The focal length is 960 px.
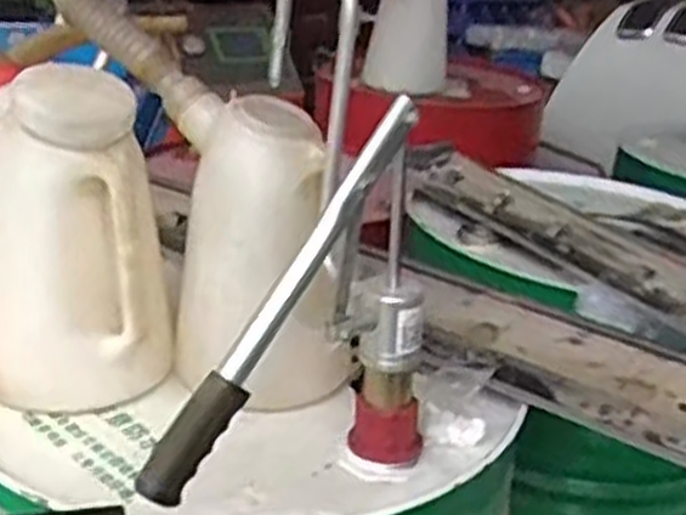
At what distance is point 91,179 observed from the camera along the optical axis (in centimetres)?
82.7

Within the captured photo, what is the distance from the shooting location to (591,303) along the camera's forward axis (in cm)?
119.6

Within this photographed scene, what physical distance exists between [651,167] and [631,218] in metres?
0.39

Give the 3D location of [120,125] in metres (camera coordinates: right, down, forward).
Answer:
(-0.198, -0.118, 0.851)

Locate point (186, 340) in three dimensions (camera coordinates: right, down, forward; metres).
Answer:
(-0.155, 0.082, 0.945)

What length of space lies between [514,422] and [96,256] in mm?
412

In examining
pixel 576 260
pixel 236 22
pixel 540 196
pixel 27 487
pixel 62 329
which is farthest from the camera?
pixel 236 22

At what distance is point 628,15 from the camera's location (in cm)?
271.3

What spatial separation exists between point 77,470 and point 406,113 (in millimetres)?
410

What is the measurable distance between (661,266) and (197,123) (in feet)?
2.35

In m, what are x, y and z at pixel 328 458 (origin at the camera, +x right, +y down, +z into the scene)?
(-0.013, 0.178, 0.846)

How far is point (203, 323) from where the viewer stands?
929 millimetres

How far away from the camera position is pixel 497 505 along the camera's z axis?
0.90 m

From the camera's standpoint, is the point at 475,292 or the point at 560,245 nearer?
the point at 475,292

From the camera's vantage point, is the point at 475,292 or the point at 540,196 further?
the point at 540,196

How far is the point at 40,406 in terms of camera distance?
895 mm

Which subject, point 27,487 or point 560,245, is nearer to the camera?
point 27,487

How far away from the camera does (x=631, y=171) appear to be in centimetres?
189.3

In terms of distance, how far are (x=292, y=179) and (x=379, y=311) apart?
0.16m

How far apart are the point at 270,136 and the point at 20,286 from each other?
0.26m

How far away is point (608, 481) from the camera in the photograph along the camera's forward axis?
1.32m

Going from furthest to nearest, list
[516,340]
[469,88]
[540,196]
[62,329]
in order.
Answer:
[469,88]
[540,196]
[516,340]
[62,329]

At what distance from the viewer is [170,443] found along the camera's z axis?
2.219ft
